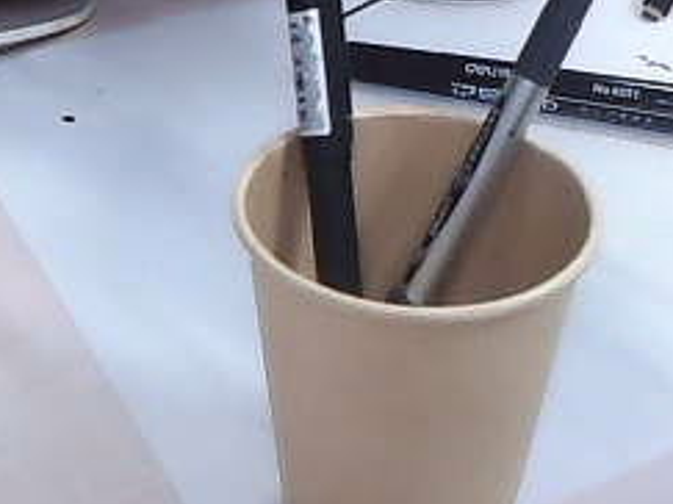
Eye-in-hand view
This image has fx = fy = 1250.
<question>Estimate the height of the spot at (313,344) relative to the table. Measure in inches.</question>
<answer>Around 3.1 inches.</answer>
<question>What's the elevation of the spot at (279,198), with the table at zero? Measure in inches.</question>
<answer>Around 3.4 inches.</answer>
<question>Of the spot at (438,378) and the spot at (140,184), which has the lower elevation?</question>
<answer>The spot at (140,184).</answer>
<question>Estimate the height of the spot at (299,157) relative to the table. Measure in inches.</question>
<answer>Around 3.7 inches.</answer>
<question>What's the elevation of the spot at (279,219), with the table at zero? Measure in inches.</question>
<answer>Around 3.2 inches.</answer>
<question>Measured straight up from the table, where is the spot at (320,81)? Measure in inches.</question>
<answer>Around 4.3 inches.</answer>
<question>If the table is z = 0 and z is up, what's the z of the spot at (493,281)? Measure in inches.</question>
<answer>Around 2.5 inches.</answer>
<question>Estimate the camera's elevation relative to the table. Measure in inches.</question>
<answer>Around 9.3 inches.</answer>
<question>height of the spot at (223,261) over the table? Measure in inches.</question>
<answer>Around 0.0 inches.</answer>
